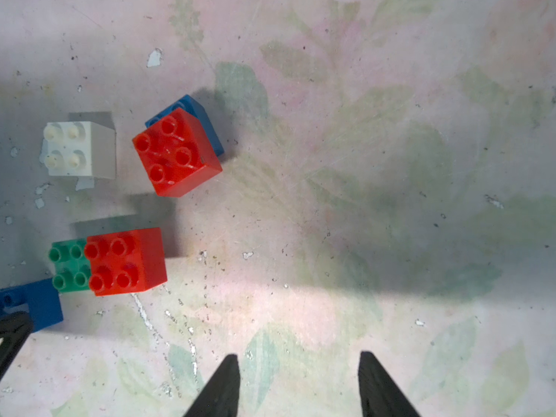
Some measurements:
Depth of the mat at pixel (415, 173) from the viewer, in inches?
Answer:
around 5.8 inches
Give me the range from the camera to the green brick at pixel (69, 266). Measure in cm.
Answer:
around 17.1 centimeters
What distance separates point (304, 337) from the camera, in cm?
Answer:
around 16.0 centimeters
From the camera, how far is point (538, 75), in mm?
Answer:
around 134 millimeters
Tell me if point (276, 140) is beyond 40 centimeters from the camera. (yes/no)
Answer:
no
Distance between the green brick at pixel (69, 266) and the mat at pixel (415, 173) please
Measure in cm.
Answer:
around 22.6 centimeters
